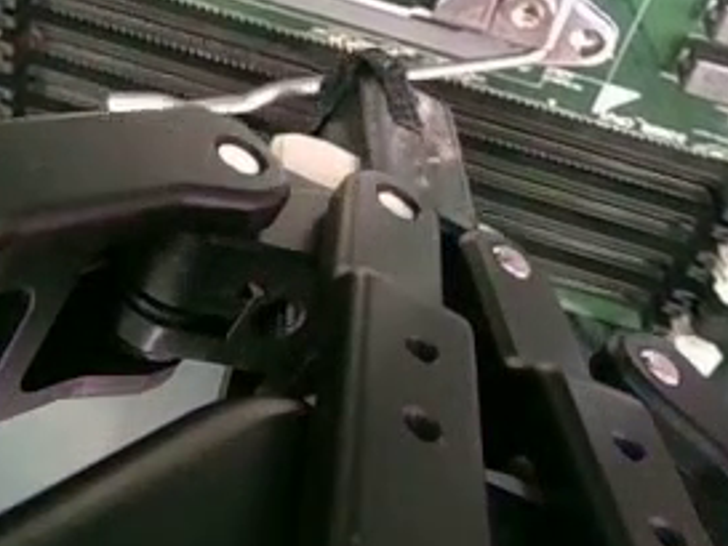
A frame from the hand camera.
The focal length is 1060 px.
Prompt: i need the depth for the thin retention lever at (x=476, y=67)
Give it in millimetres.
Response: Depth: 191 mm.

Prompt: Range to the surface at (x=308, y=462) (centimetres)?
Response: Somewhere near 8.5 cm.

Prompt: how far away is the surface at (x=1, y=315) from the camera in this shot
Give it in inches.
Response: Somewhere near 3.8 in.

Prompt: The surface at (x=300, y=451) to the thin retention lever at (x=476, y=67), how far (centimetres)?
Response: About 11.8 cm.

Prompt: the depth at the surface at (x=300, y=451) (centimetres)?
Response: Looks like 8.8 cm.

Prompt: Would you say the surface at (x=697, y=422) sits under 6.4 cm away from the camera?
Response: No

